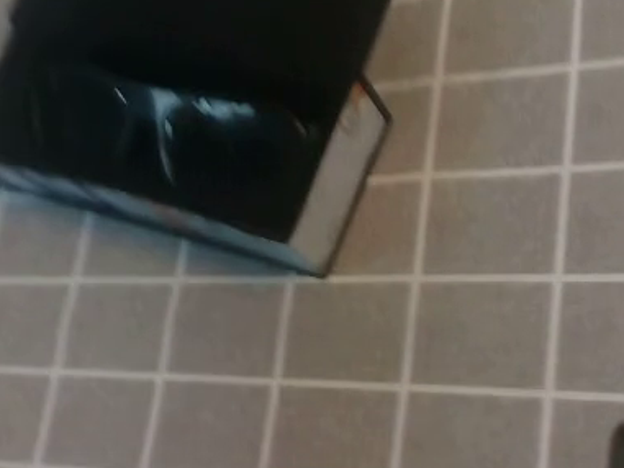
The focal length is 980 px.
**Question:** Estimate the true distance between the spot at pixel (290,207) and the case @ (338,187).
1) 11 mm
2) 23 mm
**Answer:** 2) 23 mm

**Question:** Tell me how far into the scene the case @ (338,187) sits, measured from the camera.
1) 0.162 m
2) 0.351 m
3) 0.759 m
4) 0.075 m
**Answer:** 2) 0.351 m

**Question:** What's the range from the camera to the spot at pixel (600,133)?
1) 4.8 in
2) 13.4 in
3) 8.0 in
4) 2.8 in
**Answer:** 2) 13.4 in

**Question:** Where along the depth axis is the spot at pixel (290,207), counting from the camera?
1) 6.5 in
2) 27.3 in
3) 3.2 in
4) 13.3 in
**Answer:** 4) 13.3 in

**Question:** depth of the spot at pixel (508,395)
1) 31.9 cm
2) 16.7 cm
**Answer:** 1) 31.9 cm

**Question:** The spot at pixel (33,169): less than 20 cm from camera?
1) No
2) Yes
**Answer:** 1) No

